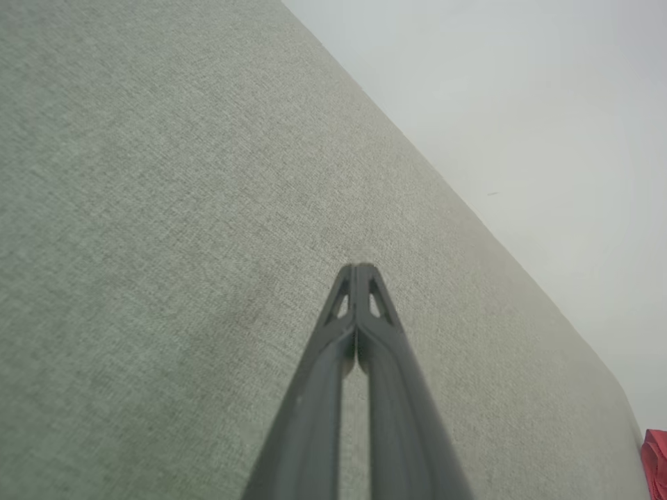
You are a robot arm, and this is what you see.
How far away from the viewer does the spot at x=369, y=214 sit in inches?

about 9.3 inches

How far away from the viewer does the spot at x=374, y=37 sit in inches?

about 20.2 inches

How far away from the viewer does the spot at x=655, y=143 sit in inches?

about 19.3 inches

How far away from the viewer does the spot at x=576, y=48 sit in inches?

about 17.9 inches

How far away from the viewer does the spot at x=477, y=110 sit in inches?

about 21.1 inches

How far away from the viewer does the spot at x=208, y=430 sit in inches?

about 4.7 inches

